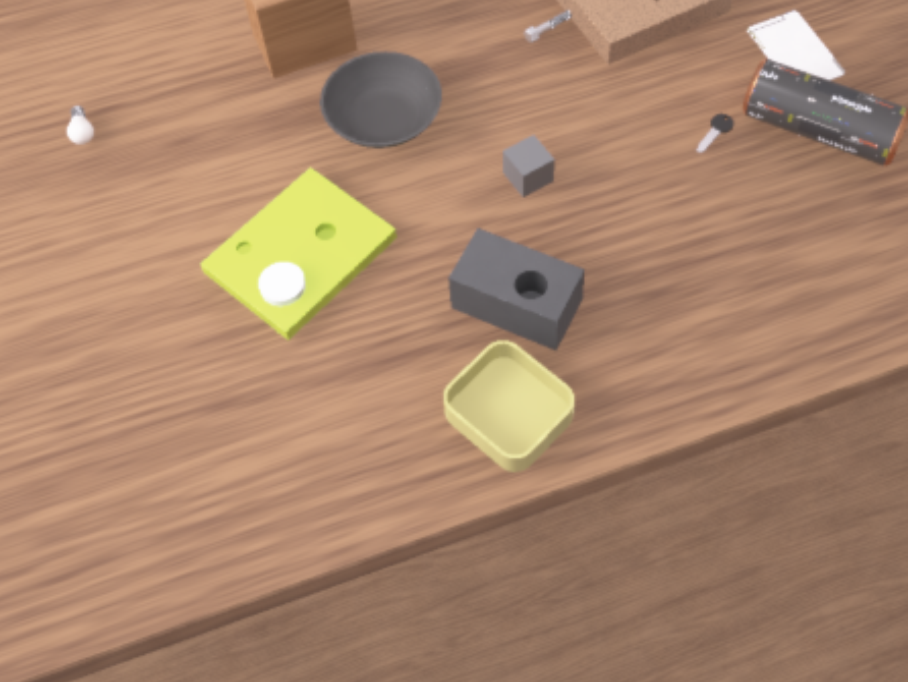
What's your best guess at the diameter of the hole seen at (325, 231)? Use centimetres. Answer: around 1.8cm
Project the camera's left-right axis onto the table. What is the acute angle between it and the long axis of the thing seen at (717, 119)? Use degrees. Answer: around 60 degrees
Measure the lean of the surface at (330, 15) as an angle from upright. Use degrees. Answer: around 0 degrees
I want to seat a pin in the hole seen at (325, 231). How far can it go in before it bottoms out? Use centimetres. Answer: around 0.9cm
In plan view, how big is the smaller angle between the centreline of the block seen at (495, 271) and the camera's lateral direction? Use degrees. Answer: around 27 degrees
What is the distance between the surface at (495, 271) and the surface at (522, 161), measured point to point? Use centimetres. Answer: around 12.0cm
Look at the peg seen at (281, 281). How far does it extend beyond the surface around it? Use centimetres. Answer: around 0.8cm
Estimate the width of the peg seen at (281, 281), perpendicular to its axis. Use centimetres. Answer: around 3.6cm
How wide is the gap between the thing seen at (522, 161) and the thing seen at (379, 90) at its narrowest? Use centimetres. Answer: around 6.9cm
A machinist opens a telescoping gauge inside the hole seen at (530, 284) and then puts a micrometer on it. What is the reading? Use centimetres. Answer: around 2.6cm
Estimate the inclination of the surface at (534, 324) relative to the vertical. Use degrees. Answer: around 1 degree
